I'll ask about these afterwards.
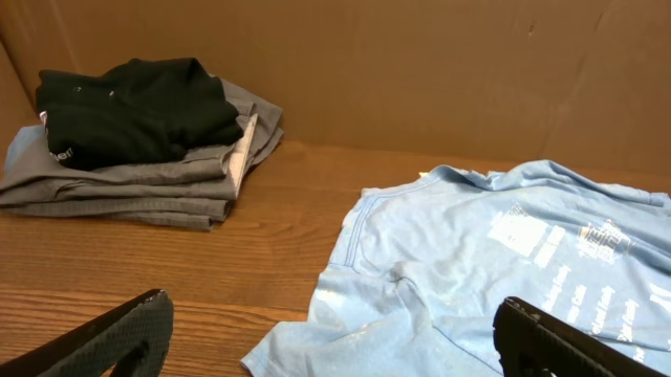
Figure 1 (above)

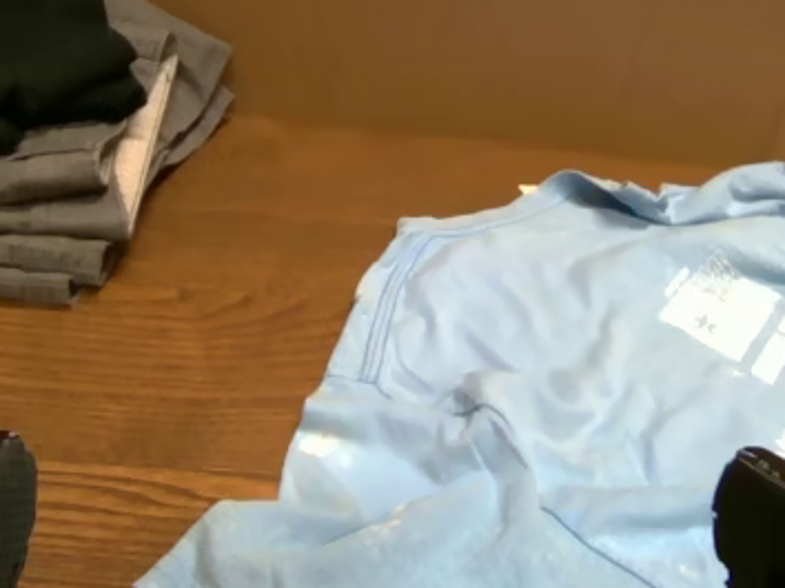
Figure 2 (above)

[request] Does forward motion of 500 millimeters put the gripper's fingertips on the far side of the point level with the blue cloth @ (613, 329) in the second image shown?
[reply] yes
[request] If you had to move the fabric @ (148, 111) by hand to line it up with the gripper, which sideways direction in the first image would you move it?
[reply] right
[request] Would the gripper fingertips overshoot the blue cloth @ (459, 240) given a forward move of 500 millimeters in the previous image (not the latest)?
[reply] yes
